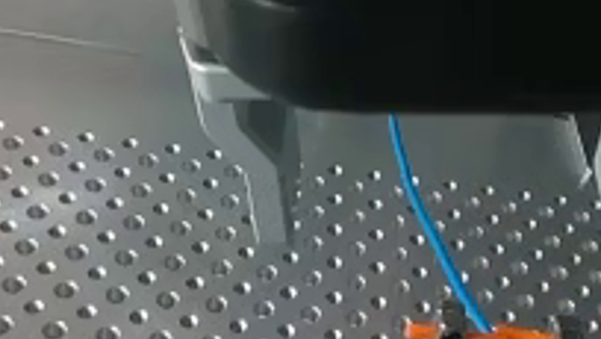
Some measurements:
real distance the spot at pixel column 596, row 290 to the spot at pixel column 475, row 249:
0.061 m
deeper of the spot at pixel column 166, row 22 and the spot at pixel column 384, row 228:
the spot at pixel column 166, row 22
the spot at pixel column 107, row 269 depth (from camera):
0.386 m
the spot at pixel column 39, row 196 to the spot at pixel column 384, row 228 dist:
0.156 m
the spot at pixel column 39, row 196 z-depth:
0.409 m
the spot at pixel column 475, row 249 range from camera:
0.424 m
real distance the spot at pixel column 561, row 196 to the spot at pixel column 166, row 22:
0.238 m
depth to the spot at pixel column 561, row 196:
0.460 m
